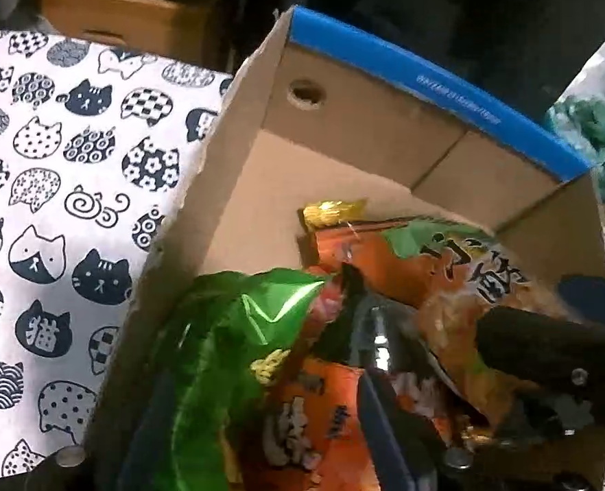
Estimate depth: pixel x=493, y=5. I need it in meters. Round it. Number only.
0.44
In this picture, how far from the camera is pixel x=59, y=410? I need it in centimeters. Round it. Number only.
20
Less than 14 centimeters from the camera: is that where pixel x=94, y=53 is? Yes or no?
No.
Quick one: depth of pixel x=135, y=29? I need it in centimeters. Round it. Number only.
62
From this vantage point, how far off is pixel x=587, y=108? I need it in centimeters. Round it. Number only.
46
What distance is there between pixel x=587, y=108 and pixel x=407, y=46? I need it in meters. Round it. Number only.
0.27
